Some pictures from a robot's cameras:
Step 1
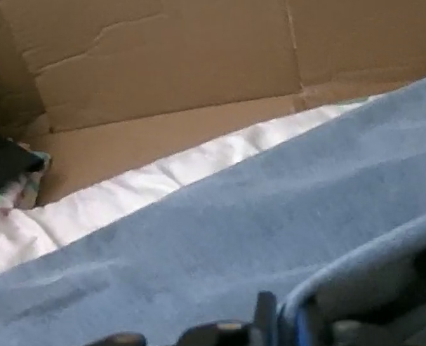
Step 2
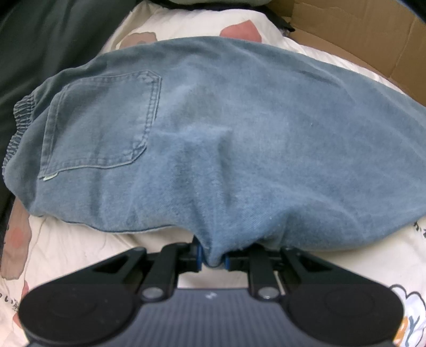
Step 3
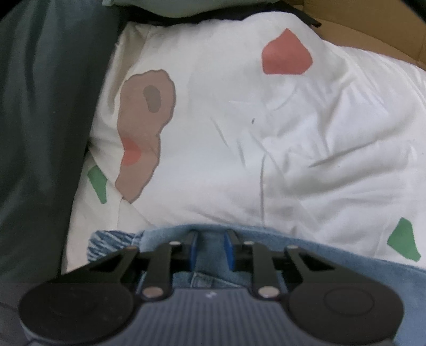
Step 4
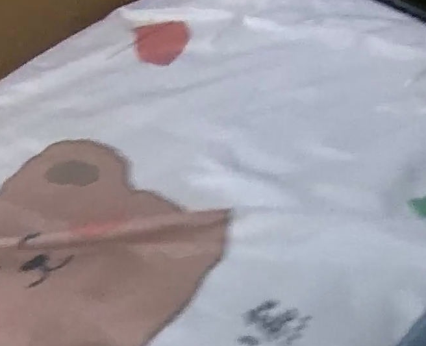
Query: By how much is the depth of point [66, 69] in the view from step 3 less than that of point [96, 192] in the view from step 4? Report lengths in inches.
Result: 5.1 inches.
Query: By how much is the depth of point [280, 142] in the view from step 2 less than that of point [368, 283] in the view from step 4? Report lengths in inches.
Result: 1.8 inches.
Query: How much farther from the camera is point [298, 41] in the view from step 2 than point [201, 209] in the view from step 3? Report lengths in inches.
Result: 4.3 inches.
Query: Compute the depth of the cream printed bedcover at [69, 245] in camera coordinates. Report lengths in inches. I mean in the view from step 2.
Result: 6.9 inches.
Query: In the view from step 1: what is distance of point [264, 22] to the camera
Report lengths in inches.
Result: 17.8 inches.
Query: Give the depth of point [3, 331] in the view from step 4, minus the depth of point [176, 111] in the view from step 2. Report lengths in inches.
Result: 1.3 inches.
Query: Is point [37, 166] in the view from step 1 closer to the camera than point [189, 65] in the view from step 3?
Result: No.
